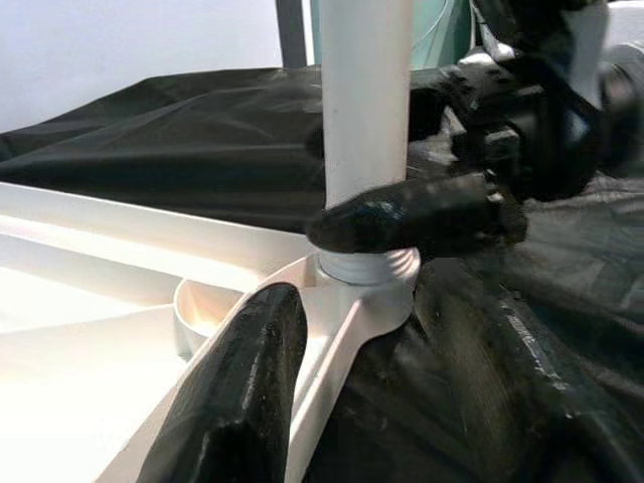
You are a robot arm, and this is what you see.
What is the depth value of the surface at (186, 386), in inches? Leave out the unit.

2.6

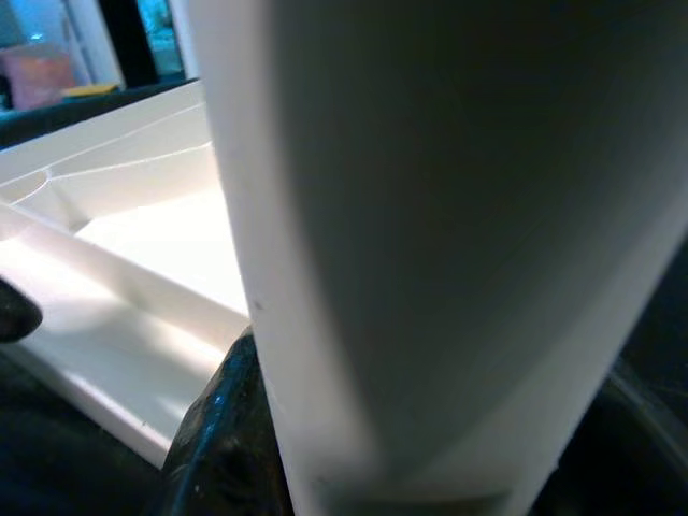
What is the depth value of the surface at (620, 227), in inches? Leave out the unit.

2.1

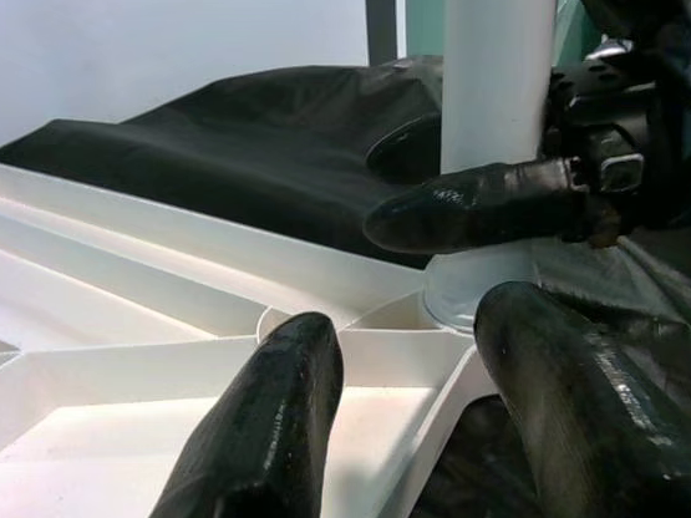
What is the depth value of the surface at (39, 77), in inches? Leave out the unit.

20.5

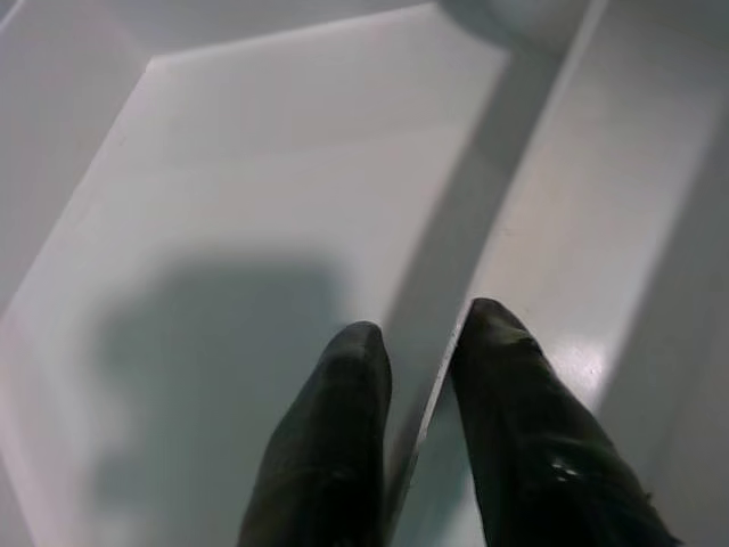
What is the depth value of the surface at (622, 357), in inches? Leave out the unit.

4.1

